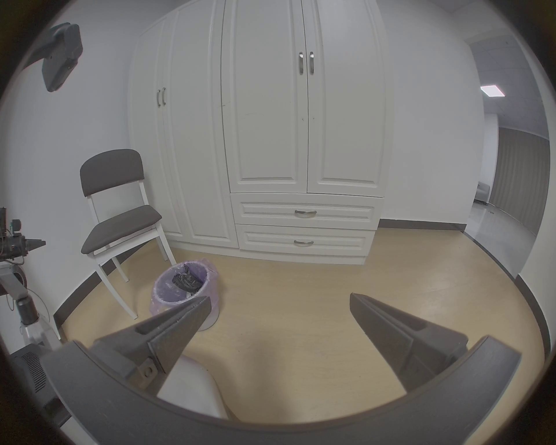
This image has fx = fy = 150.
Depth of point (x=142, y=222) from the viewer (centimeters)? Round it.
49 centimetres
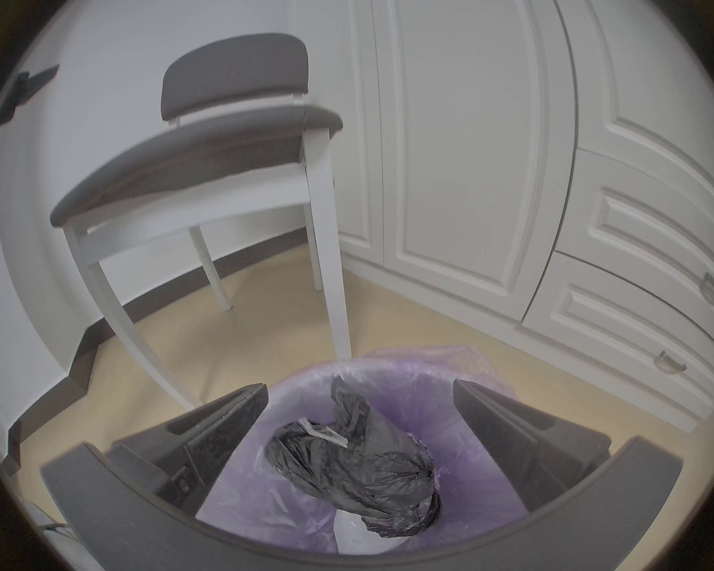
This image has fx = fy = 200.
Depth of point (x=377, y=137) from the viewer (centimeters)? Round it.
42 centimetres
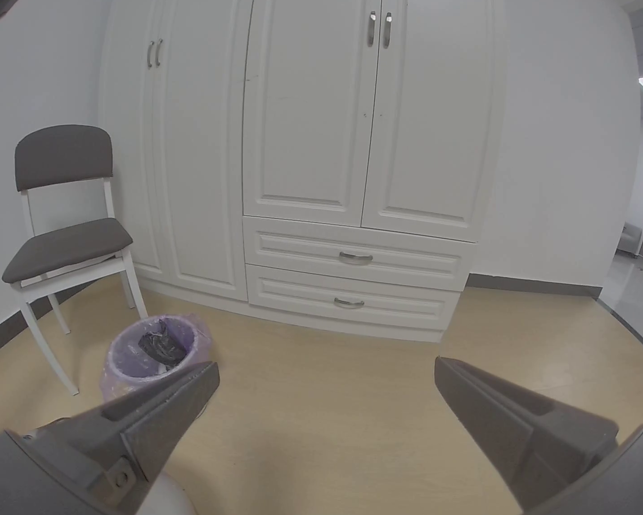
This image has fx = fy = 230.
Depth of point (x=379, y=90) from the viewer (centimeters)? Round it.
55 centimetres
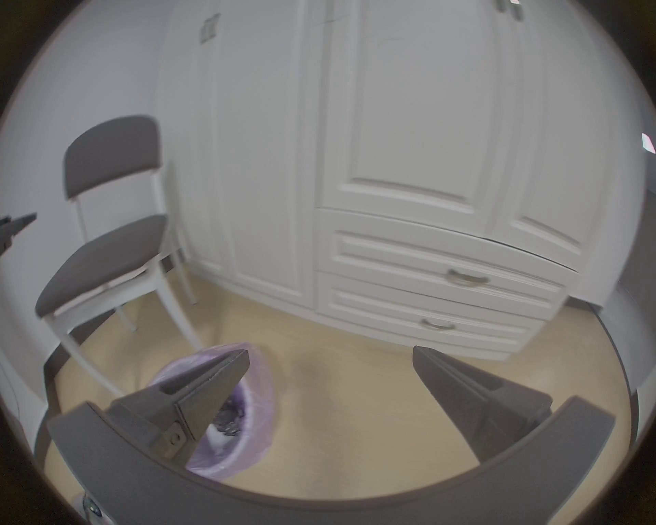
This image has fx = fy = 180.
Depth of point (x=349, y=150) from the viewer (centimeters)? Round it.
33 centimetres
